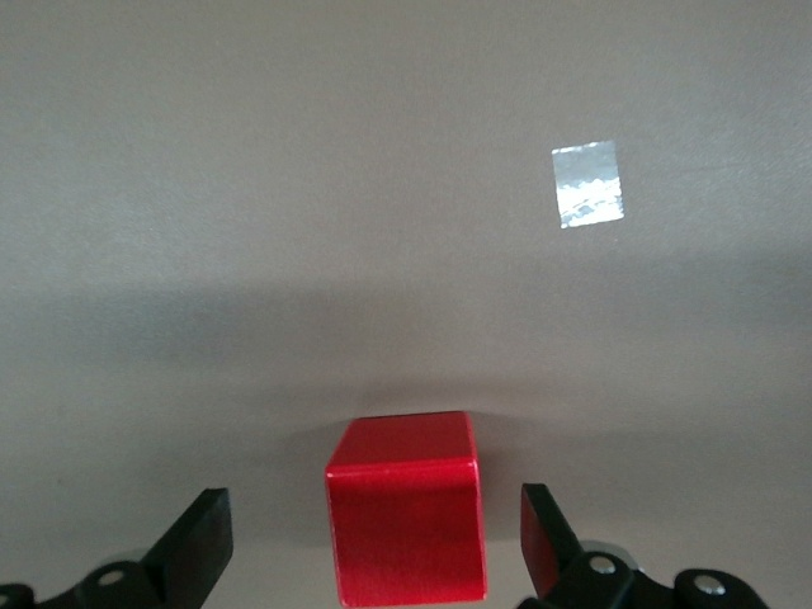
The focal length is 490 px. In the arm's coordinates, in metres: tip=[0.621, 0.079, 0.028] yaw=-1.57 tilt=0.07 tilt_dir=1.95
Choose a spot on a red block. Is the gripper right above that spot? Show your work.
Red block: at (401, 475)
Going straight down, the gripper lands at: (379, 496)
Gap right in the picture: about 0.008 m
Gap up in the picture: about 0.011 m
Picture right, in the arm's axes = (cos(yaw), sin(yaw)) = (cos(-1.57), sin(-1.57)) = (0.001, -1.000)
Picture up, in the arm's axes = (-sin(yaw), cos(yaw)) = (1.000, 0.001)
Move = gap right * picture right + gap up * picture up = 0.008 * (0.001, -1.000) + 0.011 * (1.000, 0.001) = (0.011, -0.008) m
Target = tip + move = (0.621, 0.079) + (0.011, -0.008) = (0.632, 0.071) m
Distance to move = sqrt(0.011^2 + (-0.008)^2) = 0.014 m
Lined up (within 0.02 m)? 0.014 < 0.02, so yes
